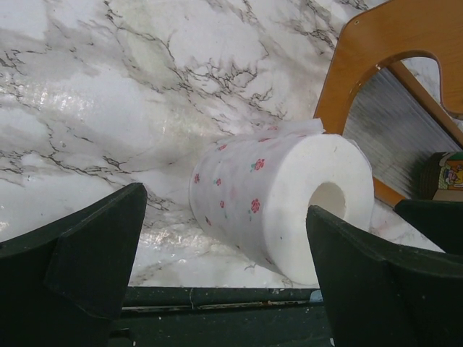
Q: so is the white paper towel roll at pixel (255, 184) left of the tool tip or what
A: no
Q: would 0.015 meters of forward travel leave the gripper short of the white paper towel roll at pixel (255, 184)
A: yes
